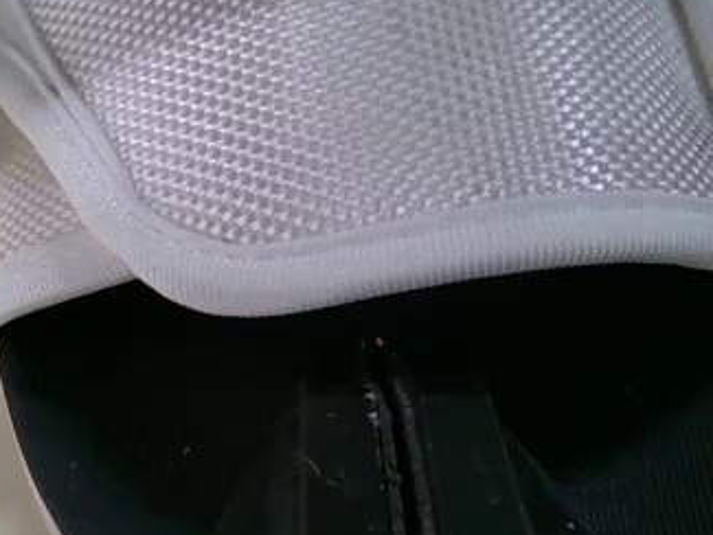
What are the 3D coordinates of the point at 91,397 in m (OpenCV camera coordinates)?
(-0.036, 0.018, 0.116)

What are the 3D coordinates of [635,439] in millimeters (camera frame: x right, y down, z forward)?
(34, 21, 107)

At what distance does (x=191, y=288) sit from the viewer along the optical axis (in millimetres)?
87

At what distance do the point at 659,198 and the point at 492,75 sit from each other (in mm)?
22

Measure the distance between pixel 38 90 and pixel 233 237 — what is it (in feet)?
0.111

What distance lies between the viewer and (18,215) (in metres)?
0.110

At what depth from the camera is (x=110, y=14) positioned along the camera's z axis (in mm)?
102

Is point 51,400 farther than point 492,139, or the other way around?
point 51,400

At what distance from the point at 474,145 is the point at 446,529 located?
42 mm

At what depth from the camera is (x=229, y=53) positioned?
97mm

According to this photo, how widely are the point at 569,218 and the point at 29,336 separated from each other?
0.076 metres

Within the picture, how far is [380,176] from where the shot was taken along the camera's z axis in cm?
8.8

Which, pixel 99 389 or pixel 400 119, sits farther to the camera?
pixel 99 389

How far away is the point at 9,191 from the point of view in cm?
11.3

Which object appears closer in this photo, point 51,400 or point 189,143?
point 189,143

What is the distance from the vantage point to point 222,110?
0.094m

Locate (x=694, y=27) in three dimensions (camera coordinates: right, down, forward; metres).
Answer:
(0.040, -0.029, 0.107)

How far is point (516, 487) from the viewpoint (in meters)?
0.069

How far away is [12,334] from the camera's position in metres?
0.119

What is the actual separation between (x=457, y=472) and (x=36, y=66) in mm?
70

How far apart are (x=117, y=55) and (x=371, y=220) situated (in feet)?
0.125
